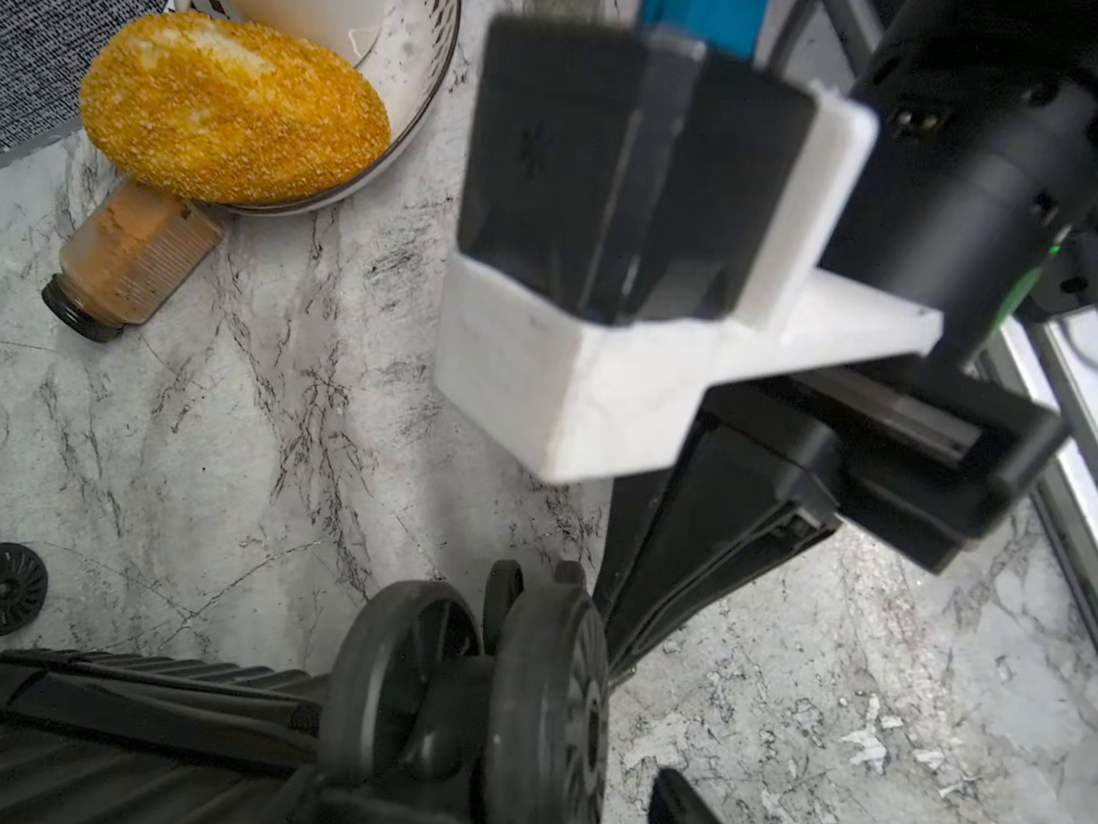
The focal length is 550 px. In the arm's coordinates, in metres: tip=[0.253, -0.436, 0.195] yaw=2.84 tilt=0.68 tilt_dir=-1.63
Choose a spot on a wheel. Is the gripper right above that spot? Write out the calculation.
Wheel: at (361, 722)
Where the gripper would land: (479, 796)
Error right in the picture ~ -0.015 m
Error up in the picture ~ 0.014 m
Picture right, in the arm's axes = (cos(yaw), sin(yaw)) = (cos(2.84), sin(2.84)) = (-0.955, 0.297)
Picture up, in the arm's axes = (-sin(yaw), cos(yaw)) = (-0.297, -0.955)
Move = error right * picture right + error up * picture up = -0.015 * (-0.955, 0.297) + 0.014 * (-0.297, -0.955) = (0.010, -0.018) m
New position = tip + move = (0.253, -0.436) + (0.010, -0.018) = (0.263, -0.454) m
Distance to move = sqrt(0.010**2 + (-0.018)**2) = 0.021 m
Lined up (within 0.02 m)? 0.021 >= 0.02, so no
